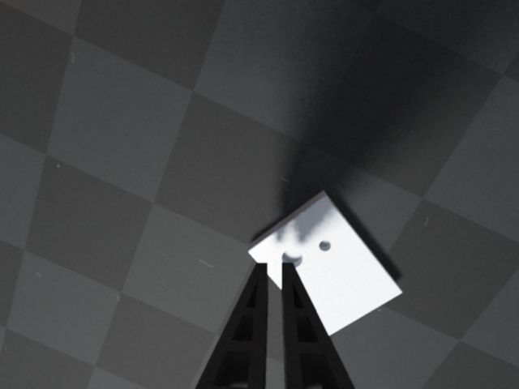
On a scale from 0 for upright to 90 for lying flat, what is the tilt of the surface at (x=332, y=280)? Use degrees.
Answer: Roughly 90 deg
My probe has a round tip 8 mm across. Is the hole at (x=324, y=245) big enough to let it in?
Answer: No
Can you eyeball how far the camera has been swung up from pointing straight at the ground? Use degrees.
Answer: Roughly 16 deg
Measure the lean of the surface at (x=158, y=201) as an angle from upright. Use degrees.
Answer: Roughly 90 deg
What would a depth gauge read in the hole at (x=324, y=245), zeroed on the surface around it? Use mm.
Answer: Roughly 5 mm
